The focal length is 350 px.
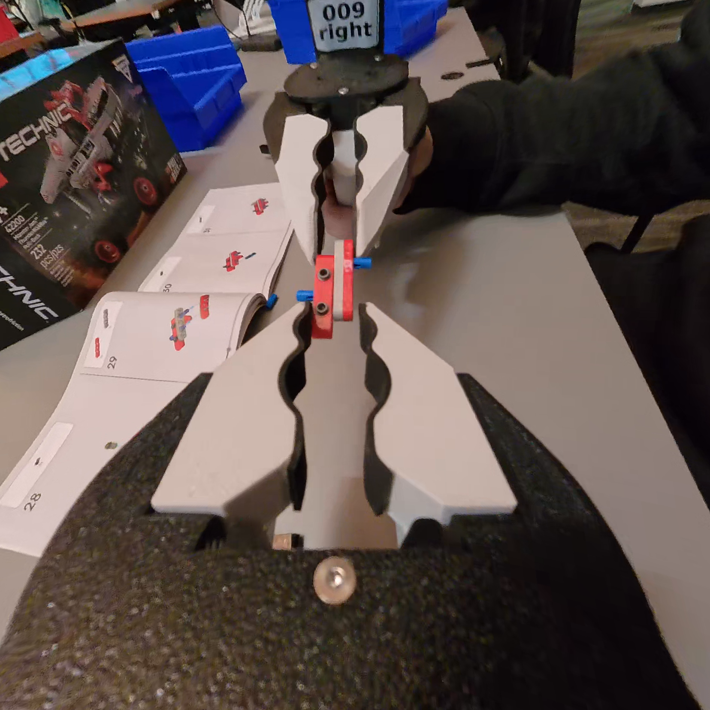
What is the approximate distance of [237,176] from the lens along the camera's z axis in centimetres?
42.2

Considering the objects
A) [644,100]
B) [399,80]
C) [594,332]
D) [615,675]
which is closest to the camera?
[615,675]

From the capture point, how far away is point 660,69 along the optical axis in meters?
0.26

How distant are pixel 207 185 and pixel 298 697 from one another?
0.49 meters

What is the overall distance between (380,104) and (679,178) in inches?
10.21

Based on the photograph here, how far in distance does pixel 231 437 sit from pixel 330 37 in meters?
0.25

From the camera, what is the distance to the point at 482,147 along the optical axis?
0.899ft

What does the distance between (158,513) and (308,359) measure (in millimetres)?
179

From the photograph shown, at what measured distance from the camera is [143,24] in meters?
2.46

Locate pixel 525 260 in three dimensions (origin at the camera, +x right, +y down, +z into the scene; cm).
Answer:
(13.0, -7.3, 27.1)

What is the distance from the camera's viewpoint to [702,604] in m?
0.15

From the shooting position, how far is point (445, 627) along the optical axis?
4.7cm

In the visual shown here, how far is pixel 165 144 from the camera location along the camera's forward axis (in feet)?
1.33

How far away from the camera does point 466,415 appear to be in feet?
0.28

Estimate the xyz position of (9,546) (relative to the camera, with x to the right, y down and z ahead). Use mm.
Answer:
(-191, 106, 185)

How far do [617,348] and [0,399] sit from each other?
0.43 metres

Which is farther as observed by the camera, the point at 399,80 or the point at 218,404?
the point at 399,80

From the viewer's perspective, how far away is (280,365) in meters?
0.10

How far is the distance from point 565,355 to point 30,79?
18.20 inches

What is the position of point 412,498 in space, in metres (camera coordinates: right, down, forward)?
(0.011, 0.028, 0.069)

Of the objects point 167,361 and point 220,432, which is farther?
point 167,361

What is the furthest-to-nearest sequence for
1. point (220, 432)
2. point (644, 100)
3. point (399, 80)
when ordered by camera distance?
point (644, 100) > point (399, 80) > point (220, 432)

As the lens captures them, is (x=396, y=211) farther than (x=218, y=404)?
Yes
